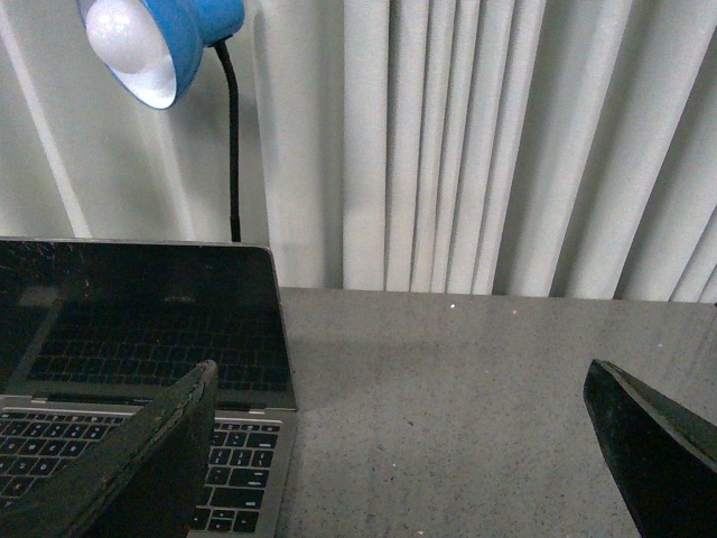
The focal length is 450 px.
Prompt: Please tell me the depth of the point at <275, 55> as seen from the camera. Give it in inches. Leave out the unit.
Response: 18.6

Prompt: the camera and the point at <272, 129> less than 47 inches apart?
Response: yes

Prompt: What's the depth to the point at <301, 305>? Give it in inches. Leave out the unit.
Response: 24.0

Prompt: Depth of the point at <589, 289> from the viewer? Give it in inches. Leave out the unit.
Response: 24.7

